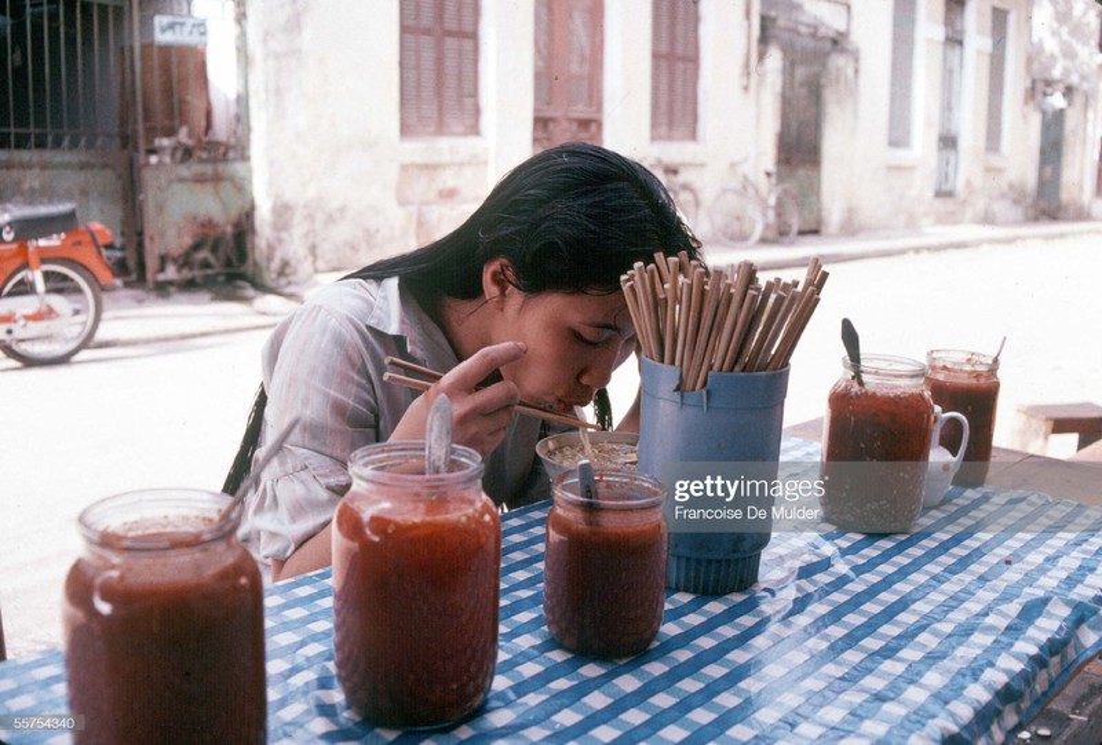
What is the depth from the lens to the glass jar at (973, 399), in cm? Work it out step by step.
Opposite edges: (963, 350), (963, 486)
True size across the line of sight ≈ 24.5 cm
Size in the image = 486 - 350 = 136 px
Focal length ≈ 1040 px
Distance = focal length · true size / size in the image = 1040 · 24.5 / 136 = 187.4 cm
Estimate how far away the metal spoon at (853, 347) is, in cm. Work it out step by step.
Opposite edges: (846, 317), (859, 385)
True size across the line of sight ≈ 10.5 cm
Size in the image = √((859 - 846)² + (385 - 317)²) = 69 px
Distance = focal length · true size / size in the image = 1040 · 10.5 / 69 = 158.3 cm
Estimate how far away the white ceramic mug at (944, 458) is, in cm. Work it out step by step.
Opposite edges: (940, 406), (926, 508)
True size across the line of sight ≈ 17.4 cm
Size in the image = √((940 - 926)² + (508 - 406)²) = 103 px
Distance = focal length · true size / size in the image = 1040 · 17.4 / 103 = 175.7 cm
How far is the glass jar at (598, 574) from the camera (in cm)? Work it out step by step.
Opposite edges: (612, 469), (601, 658)
True size across the line of sight ≈ 20.6 cm
Size in the image = √((612 - 601)² + (658 - 469)²) = 189 px
Distance = focal length · true size / size in the image = 1040 · 20.6 / 189 = 113.4 cm
